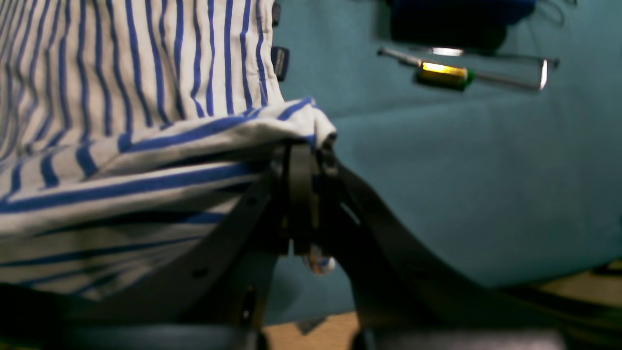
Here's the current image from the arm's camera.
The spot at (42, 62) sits 8.7 inches from the camera.
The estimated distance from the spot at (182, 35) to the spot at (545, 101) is 14.0 inches.
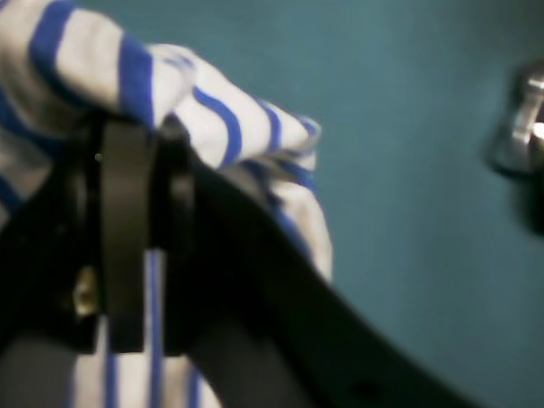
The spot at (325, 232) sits 8.5 inches from the camera.
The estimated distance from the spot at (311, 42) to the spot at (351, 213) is 2.6 inches.
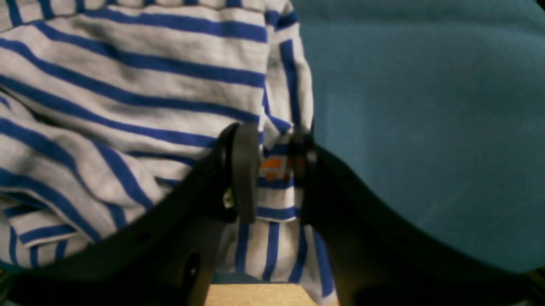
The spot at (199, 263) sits 2.9 inches from the camera.
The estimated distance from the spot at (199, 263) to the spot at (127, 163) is 2.4 inches.
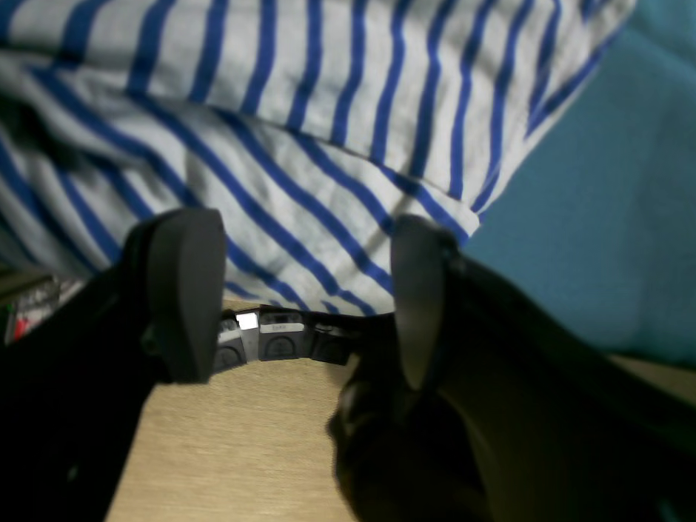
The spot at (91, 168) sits 4.8 inches from the camera.
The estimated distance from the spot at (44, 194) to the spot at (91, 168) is 0.6 inches.
